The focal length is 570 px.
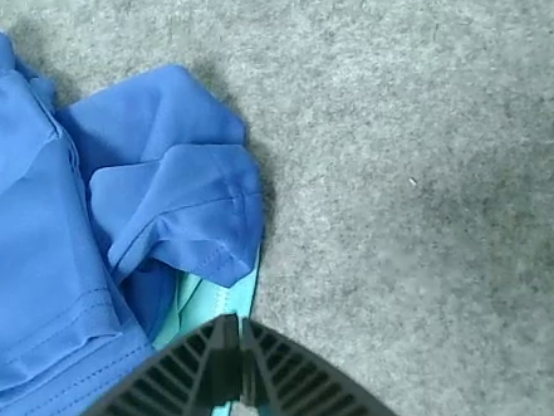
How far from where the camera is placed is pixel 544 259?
0.18 meters

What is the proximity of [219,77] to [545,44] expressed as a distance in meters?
0.11

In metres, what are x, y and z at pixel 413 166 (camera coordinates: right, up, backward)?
(0.044, 0.013, -0.184)

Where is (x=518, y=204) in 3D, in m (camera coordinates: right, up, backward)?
(0.074, 0.001, -0.179)

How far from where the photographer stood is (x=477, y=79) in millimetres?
185

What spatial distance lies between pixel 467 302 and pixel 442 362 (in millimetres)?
20

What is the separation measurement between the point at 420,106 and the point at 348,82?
0.03 metres

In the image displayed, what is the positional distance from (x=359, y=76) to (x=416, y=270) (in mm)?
67

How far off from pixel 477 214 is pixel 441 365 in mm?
48

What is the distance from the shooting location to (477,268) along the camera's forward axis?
17.8 cm

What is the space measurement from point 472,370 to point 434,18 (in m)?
0.11

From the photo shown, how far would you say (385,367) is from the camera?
180 millimetres

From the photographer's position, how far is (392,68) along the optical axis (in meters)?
0.19

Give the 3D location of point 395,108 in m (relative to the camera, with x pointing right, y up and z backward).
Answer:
(0.038, 0.032, -0.188)

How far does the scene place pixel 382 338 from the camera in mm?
180

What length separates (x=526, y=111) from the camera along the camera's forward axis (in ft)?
0.60

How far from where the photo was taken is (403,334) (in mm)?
179

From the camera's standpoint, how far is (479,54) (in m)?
0.19
